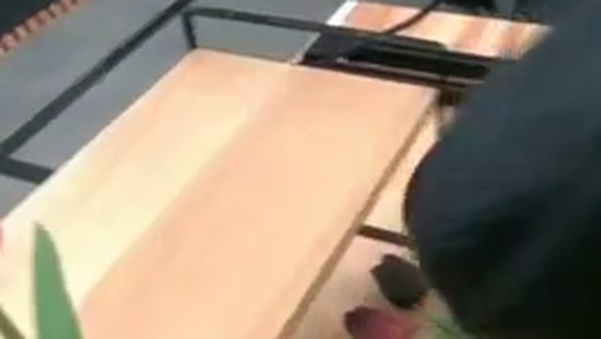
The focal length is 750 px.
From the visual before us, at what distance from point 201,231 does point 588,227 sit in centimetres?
34.9

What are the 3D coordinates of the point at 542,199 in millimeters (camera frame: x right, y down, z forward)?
(28, 4, 85)

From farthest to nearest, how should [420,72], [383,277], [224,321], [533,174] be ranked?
[420,72], [383,277], [224,321], [533,174]

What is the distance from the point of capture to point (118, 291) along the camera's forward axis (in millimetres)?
389

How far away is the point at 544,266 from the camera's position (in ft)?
0.282

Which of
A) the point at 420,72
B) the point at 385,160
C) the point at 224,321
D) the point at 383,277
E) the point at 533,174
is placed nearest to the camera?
the point at 533,174

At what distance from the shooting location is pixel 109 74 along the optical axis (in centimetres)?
250.1

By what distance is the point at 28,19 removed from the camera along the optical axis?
290.5cm

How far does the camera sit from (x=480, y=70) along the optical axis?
775 mm

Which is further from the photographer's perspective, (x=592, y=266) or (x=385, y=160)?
(x=385, y=160)

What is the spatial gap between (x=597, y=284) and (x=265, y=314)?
0.290 metres

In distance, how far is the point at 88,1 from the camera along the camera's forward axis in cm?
297.8

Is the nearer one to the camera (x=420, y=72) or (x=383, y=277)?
(x=383, y=277)

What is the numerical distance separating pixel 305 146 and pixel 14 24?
2677 mm

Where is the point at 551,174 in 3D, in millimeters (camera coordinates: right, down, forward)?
(29, 1, 84)

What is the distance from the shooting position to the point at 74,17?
9.443 feet

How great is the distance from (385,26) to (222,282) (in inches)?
22.45

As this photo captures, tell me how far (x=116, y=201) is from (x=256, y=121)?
0.109m

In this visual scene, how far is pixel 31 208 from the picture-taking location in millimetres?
454

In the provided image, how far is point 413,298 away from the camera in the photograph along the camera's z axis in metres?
0.532

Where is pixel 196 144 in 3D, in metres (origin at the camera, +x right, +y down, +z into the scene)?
(-0.066, -0.015, 0.490)

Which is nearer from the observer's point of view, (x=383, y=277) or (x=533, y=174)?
(x=533, y=174)

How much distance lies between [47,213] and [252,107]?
152 millimetres
